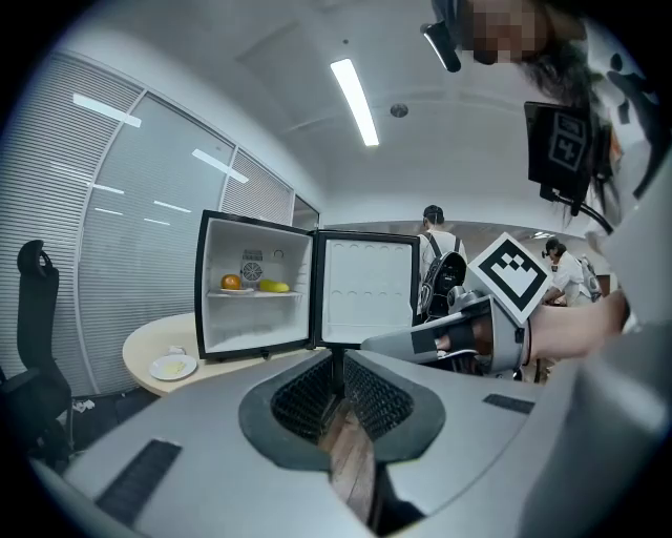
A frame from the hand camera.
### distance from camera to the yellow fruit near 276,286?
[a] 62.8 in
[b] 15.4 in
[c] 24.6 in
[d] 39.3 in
c

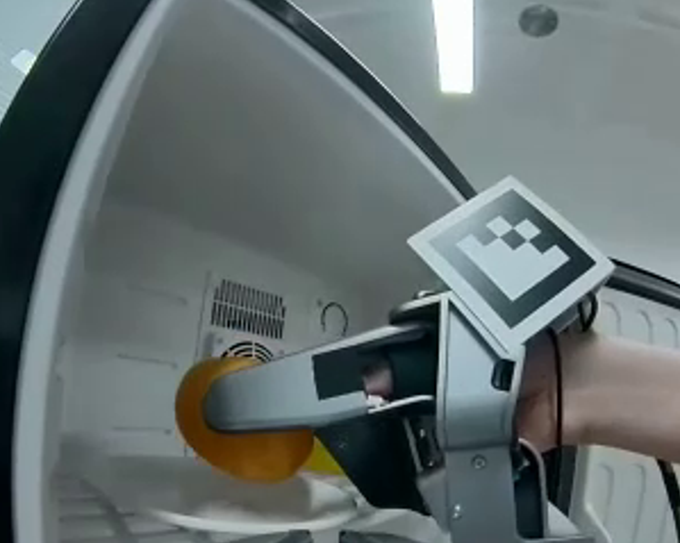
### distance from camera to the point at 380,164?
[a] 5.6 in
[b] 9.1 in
b

